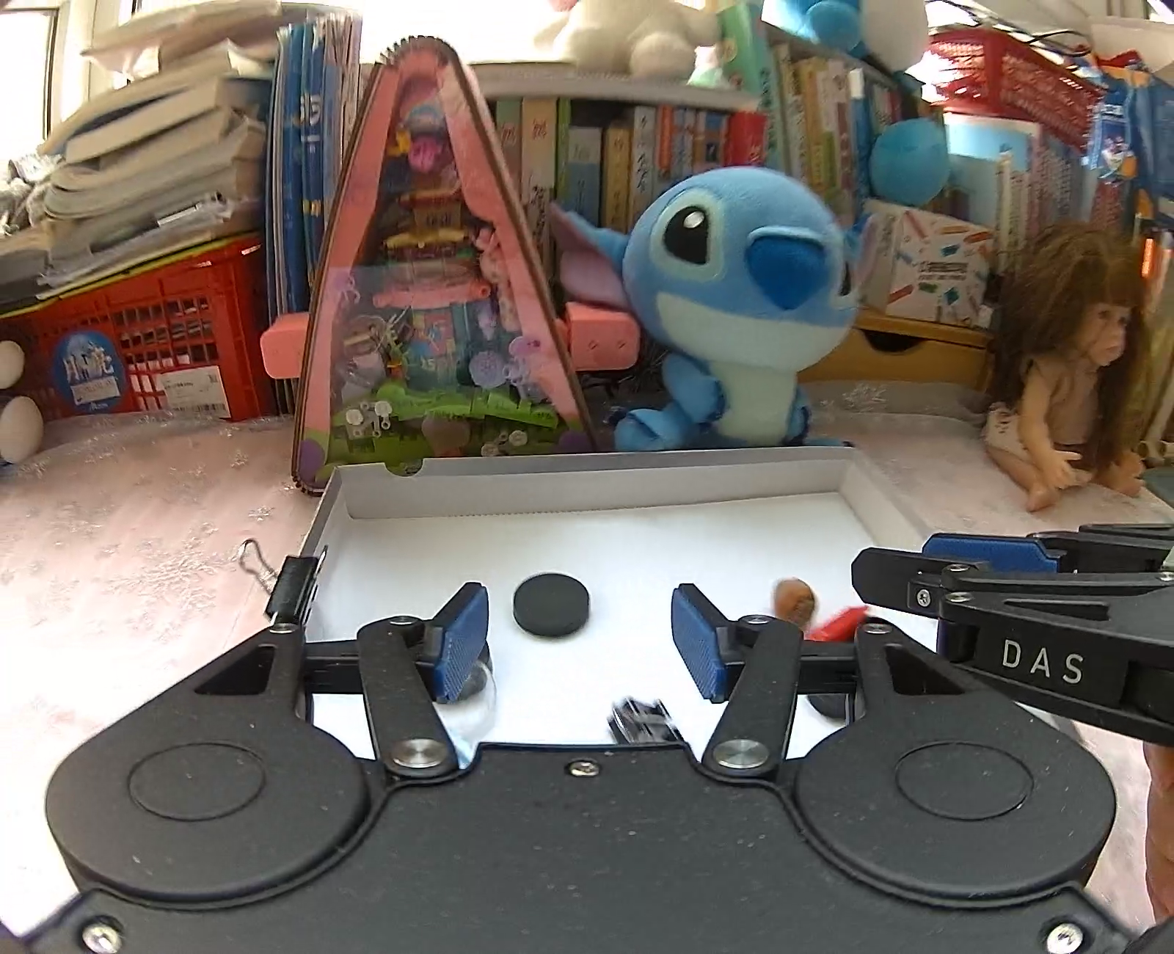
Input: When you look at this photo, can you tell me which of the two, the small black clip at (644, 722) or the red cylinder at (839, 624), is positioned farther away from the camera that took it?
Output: red cylinder
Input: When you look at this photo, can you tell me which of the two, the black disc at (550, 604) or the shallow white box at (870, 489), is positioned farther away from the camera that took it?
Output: shallow white box
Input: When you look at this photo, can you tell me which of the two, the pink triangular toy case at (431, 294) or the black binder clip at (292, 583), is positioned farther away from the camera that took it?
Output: pink triangular toy case
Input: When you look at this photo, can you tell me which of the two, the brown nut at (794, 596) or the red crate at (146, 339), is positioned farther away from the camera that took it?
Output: red crate
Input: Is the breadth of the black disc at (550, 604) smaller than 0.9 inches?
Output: No.
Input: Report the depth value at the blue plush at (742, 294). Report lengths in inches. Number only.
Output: 10.5
